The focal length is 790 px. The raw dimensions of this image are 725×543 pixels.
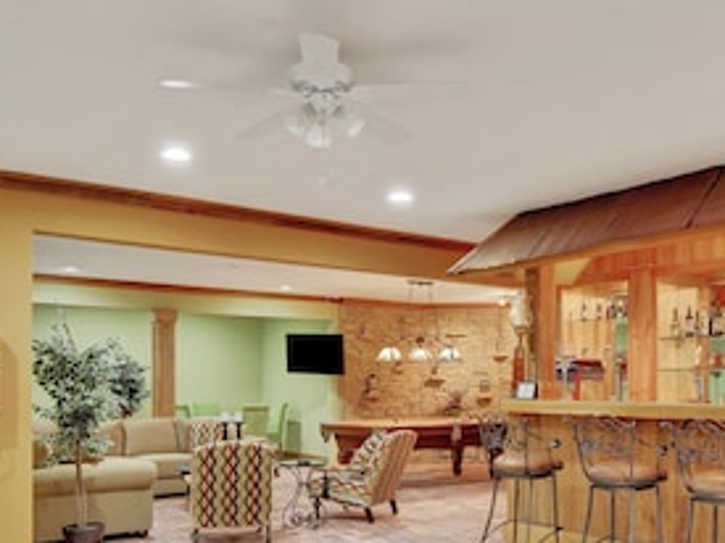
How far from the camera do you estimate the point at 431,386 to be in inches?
510

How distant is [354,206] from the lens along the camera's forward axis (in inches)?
269

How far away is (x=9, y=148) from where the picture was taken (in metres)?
5.16

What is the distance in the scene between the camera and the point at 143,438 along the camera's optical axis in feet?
32.6

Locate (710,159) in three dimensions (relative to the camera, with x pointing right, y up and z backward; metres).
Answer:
(2.27, 0.71, -5.14)

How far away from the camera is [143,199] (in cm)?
633

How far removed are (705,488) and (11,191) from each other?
5.01 meters

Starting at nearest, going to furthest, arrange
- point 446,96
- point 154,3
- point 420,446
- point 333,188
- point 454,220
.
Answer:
point 154,3 < point 446,96 < point 333,188 < point 454,220 < point 420,446

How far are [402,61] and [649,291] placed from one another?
4192 millimetres

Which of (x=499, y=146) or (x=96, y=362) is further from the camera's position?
(x=96, y=362)

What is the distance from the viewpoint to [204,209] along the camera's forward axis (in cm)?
666

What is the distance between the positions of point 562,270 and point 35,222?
4531 millimetres

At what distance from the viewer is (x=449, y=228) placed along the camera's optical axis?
776cm

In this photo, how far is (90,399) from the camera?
6.26m

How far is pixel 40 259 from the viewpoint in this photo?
9.10m

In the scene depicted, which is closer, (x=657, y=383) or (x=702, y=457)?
(x=702, y=457)

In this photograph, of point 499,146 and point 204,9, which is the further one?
point 499,146

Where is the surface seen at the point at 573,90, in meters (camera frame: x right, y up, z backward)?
(1.06, 0.88, -4.02)

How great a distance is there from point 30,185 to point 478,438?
7.07 metres

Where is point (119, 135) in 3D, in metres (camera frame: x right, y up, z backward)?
(-1.43, 0.77, -4.88)

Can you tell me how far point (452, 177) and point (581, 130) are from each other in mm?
1326

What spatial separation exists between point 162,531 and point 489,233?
4.30 metres

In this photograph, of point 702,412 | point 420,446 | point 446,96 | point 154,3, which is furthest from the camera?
point 420,446
